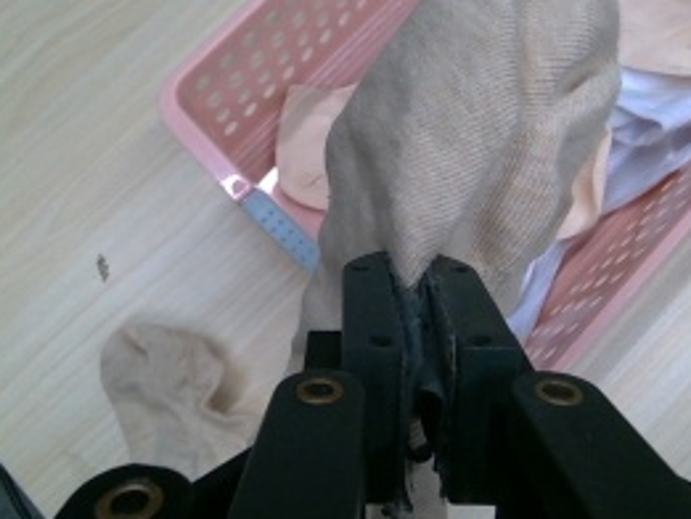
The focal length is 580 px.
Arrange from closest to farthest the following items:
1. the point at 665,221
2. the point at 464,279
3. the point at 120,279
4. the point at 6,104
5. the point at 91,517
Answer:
the point at 91,517
the point at 464,279
the point at 665,221
the point at 120,279
the point at 6,104

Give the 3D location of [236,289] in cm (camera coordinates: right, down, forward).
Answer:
(-6.1, 1.7, 32.4)

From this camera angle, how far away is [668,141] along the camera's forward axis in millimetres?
297

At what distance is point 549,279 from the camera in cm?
30.5

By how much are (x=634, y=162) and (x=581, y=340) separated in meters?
0.130

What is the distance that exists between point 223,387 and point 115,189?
0.436 feet

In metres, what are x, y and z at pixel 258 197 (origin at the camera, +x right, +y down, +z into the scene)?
(-0.037, -0.026, 0.246)

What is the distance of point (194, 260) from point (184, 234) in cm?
1.7

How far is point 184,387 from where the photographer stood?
30.9 centimetres

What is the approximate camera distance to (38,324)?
1.071ft

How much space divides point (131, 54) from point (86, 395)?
20.5 cm

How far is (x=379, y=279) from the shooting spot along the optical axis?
0.101 m

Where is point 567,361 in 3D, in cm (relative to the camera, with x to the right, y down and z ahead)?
(8.8, 4.1, 22.6)

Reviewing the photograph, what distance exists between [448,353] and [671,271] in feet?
0.928

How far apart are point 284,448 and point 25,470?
314mm

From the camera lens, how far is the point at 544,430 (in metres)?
0.064

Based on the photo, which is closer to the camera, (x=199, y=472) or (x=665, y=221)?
(x=665, y=221)

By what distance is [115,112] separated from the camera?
0.349 metres

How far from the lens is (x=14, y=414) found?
1.040ft

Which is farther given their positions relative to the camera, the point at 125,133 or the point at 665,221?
the point at 125,133

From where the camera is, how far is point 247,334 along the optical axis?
32.0 centimetres

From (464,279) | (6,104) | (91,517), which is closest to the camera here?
(91,517)

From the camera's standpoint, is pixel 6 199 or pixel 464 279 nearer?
pixel 464 279
